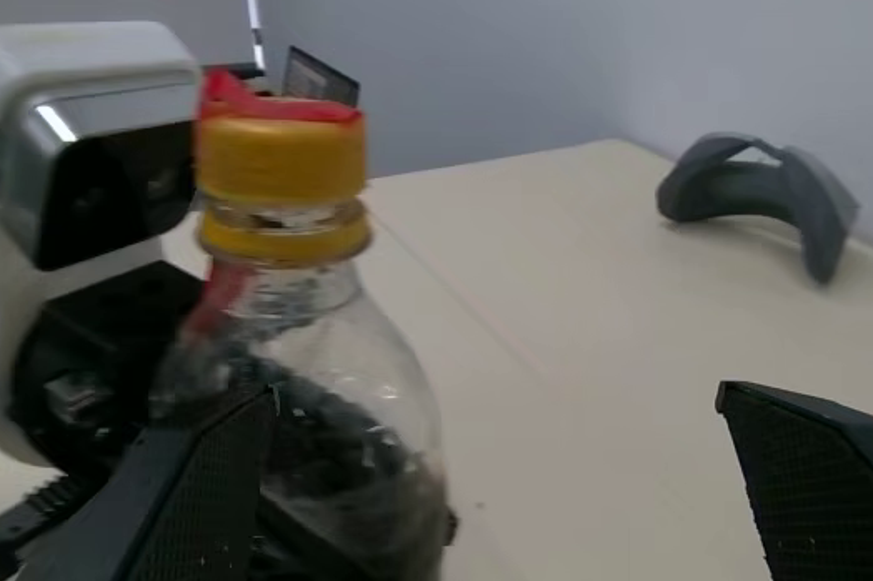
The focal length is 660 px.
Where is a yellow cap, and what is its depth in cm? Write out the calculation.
Position in the image: (280, 162)
Opposite edges: (197, 159), (363, 161)
Span in the image = √((363 − 197)² + (161 − 159)²) = 166 px
Physical span ≈ 2.7 cm
Depth = focal length × physical span / span in the image = 660 × 2.7 / 166 = 10.7 cm
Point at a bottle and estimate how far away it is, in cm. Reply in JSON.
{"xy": [280, 225], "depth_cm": 10.8}
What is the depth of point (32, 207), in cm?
12.4
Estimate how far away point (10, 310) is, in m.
0.145
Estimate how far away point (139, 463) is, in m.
0.072
